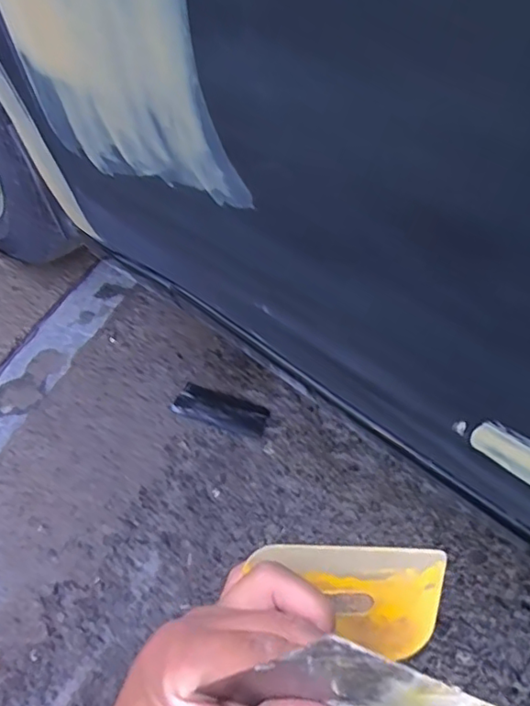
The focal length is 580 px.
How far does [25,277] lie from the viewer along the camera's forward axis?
1.063 meters

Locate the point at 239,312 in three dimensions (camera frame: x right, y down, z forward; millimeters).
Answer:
(-25, -41, 578)

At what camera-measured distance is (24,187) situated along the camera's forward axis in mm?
785

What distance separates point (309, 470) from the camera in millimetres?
805

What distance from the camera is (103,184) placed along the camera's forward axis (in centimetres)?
58.1

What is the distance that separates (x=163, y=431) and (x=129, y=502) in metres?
0.116

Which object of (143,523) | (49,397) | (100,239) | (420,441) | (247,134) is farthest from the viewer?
(49,397)

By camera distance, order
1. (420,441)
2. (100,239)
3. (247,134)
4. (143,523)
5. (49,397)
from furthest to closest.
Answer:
(49,397) → (143,523) → (100,239) → (420,441) → (247,134)

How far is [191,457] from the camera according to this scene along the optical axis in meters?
0.818

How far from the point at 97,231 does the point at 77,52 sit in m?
0.249

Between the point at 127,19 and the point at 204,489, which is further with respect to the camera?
the point at 204,489

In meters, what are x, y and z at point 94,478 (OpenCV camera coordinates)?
(-0.239, 0.176, 0.811)

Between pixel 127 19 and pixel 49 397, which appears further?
pixel 49 397

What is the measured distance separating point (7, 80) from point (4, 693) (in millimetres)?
653

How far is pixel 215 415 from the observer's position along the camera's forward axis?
2.826ft

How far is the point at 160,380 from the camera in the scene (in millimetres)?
903

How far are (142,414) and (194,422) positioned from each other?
0.081 m

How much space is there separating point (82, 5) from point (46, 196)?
1.150 ft

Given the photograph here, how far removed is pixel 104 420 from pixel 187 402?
0.413 ft

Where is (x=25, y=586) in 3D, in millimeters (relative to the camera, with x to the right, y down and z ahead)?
(-296, 288, 713)

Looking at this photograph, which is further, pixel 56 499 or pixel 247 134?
pixel 56 499

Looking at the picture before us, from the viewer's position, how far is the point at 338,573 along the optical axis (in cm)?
29.3

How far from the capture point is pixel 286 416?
2.852 ft
